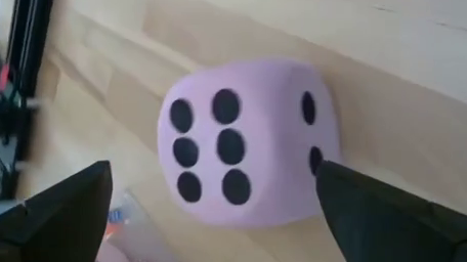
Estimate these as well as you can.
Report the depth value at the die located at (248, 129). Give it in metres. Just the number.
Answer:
0.15
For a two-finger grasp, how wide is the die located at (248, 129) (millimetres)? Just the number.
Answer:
100
